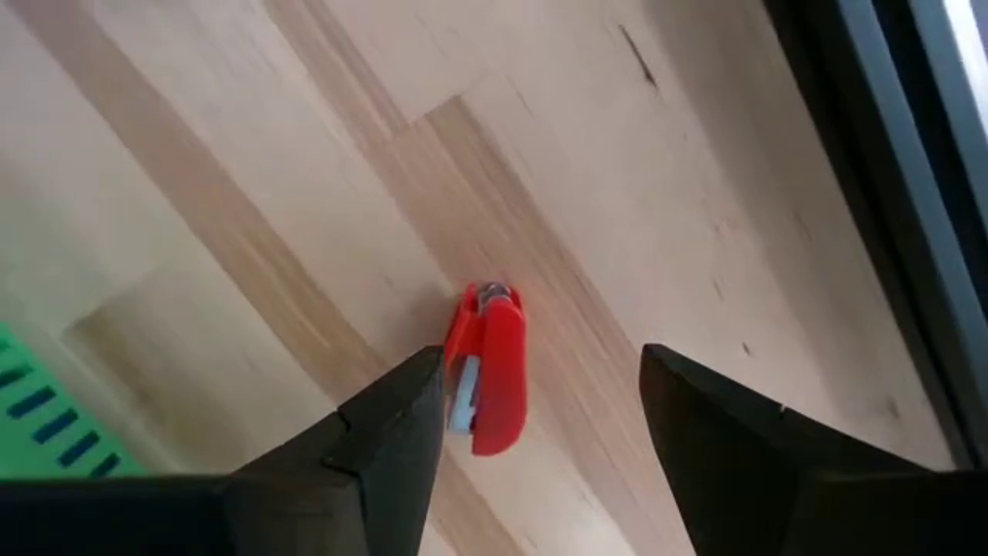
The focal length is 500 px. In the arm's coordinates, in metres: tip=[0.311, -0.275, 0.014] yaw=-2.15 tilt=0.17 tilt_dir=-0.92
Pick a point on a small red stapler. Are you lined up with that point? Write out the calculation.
Small red stapler: at (488, 371)
Spot straight below the gripper: (539, 337)
Gap right in the picture ≈ -0.013 m
Gap up in the picture ≈ -0.002 m
Picture right, in the arm's axes = (cos(yaw), sin(yaw)) = (cos(-2.15), sin(-2.15)) = (-0.547, -0.837)
Picture up, in the arm's axes = (-sin(yaw), cos(yaw)) = (0.837, -0.547)
Move = gap right × picture right + gap up × picture up = -0.013 × (-0.547, -0.837) + (-0.002) × (0.837, -0.547) = (0.005, 0.012) m
New position = tip + move = (0.311, -0.275) + (0.005, 0.012) = (0.316, -0.263) m
Length of the move = √(0.005² + 0.012²) = 0.013 m
Lined up (within 0.02 m)? 0.013 < 0.02, so yes
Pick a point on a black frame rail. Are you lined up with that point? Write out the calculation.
Black frame rail: at (880, 186)
Spot straight below the gripper: (539, 337)
Gap right in the picture ≈ 0.078 m
Gap up in the picture ≈ 0.038 m
Picture right, in the arm's axes = (cos(yaw), sin(yaw)) = (cos(-2.15), sin(-2.15)) = (-0.547, -0.837)
Picture up, in the arm's axes = (-sin(yaw), cos(yaw)) = (0.837, -0.547)
Move = gap right × picture right + gap up × picture up = 0.078 × (-0.547, -0.837) + 0.038 × (0.837, -0.547) = (-0.011, -0.086) m
New position = tip + move = (0.311, -0.275) + (-0.011, -0.086) = (0.300, -0.361) m
Length of the move = √((-0.011)² + (-0.086)²) = 0.087 m
Lined up (within 0.02 m)? 0.087 ≥ 0.02, so no
